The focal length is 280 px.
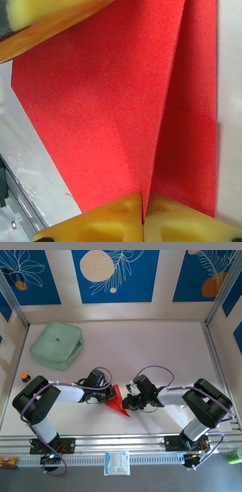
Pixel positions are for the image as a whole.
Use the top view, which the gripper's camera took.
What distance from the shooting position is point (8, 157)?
281 mm

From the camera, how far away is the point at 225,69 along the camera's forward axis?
0.215ft

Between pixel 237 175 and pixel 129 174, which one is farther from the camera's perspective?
pixel 129 174

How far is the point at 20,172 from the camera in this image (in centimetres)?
26.1

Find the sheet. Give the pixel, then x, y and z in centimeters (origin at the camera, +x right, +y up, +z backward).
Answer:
(127, 100), at (0.2, 0.7, -9.3)

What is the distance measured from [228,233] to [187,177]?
22 mm

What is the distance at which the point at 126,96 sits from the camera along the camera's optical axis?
0.306ft

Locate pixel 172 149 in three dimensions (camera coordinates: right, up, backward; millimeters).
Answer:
(16, -9, -87)

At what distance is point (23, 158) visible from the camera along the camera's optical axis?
238mm

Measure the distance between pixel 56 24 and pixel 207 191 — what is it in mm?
63

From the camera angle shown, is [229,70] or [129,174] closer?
[229,70]

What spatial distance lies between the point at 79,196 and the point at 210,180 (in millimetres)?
91

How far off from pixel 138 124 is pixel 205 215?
0.04m

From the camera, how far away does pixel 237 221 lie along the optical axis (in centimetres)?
7.7

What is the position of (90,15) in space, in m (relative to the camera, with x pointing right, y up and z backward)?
(-0.010, 0.034, -0.090)

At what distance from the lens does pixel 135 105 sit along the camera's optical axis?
0.09m

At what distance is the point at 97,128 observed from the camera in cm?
11.5

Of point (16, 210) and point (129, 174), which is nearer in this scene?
point (129, 174)
